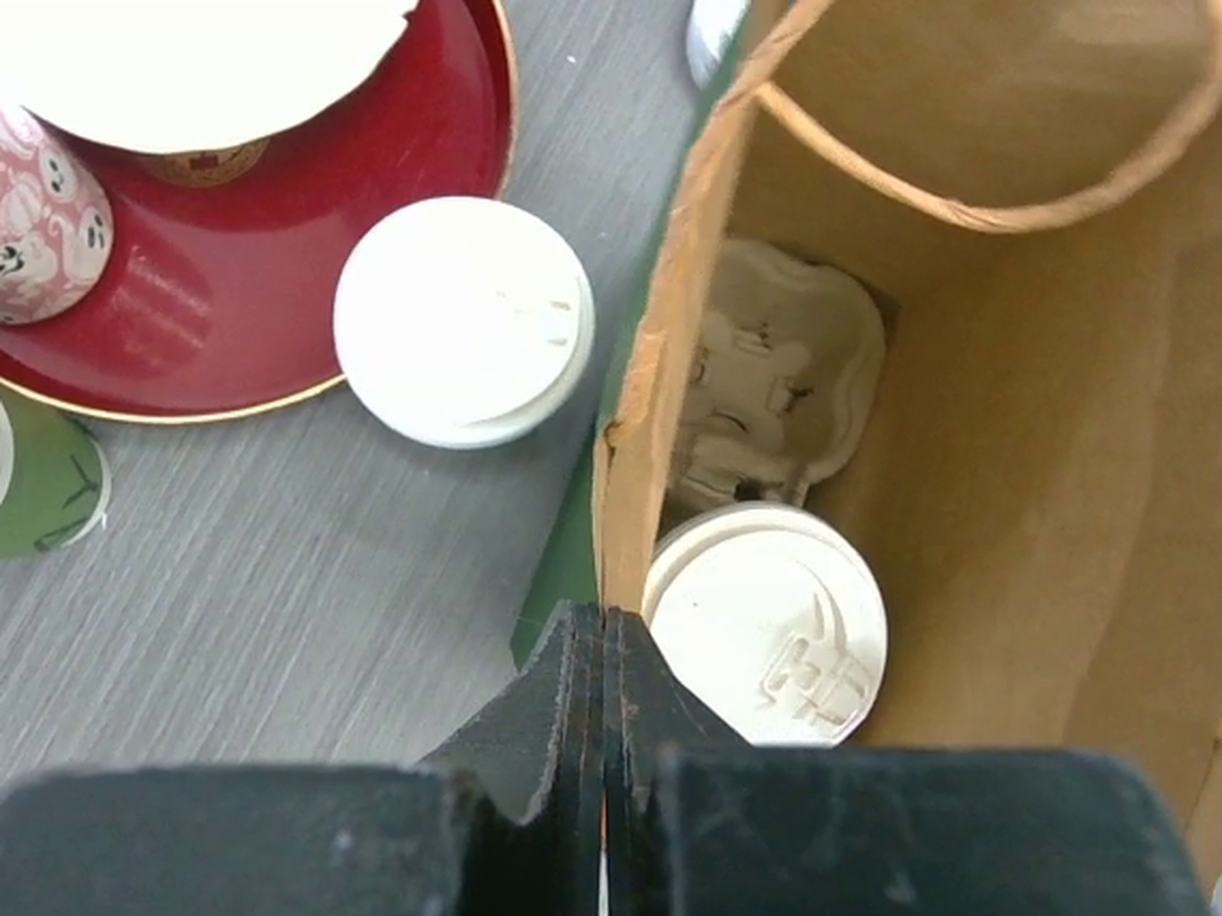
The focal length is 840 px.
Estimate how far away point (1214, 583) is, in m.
0.187
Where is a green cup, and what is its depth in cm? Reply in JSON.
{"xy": [20, 476], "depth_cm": 29.5}
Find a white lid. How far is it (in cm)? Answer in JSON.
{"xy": [767, 619], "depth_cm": 26.1}
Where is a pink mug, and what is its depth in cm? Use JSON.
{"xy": [20, 212], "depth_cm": 31.3}
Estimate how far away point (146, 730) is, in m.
0.376
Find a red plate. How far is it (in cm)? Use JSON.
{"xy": [204, 322], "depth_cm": 38.7}
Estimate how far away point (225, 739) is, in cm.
38.0
